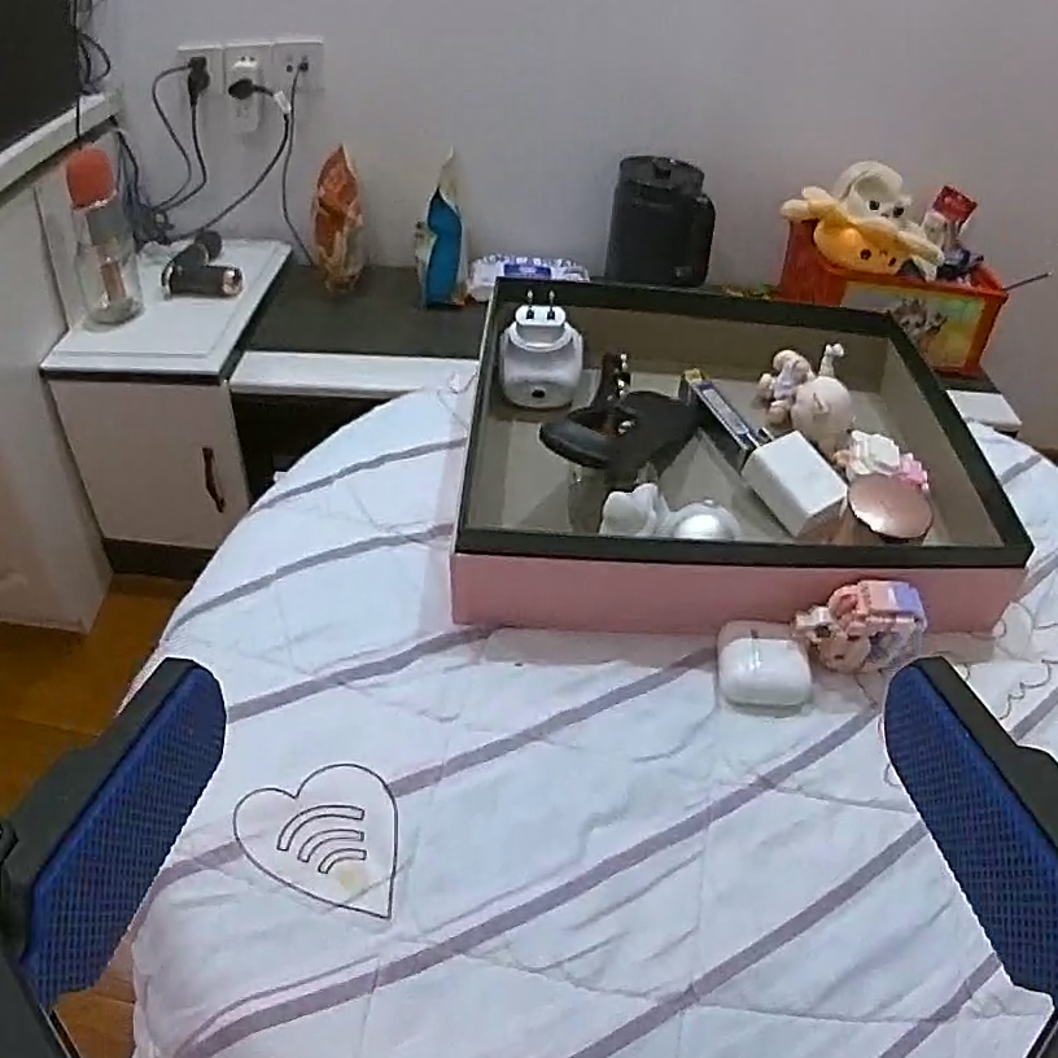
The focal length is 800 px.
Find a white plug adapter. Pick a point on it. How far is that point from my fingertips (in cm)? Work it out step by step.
Where the fingertips would meet: at (545, 642), depth ≈ 13.1 cm
White plug adapter: at (538, 367), depth ≈ 47.7 cm
Forward = object depth - fingertip depth = 47.7 - 13.1 = 34.6 cm
Right of the fingertips ≈ -0.5 cm
Down from the fingertips ≈ -7.4 cm
Distance = √(forward² + right² + down²) = √(34.6² + (-0.5)² + (-7.4)²) = 35.4 cm
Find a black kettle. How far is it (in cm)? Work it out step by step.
Location: (659, 224)
Edges: (611, 216), (713, 228)
Size in pixels = √((713 - 611)² + (228 - 216)²) = 103 px
Physical size ≈ 15.5 cm
Depth = focal length × physical size / size in pixels = 800 × 15.5 / 103 = 120.4 cm
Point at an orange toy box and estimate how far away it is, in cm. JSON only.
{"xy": [956, 329], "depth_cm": 114.6}
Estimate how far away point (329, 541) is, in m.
0.394
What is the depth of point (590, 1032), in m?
0.217
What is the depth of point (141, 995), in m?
0.225
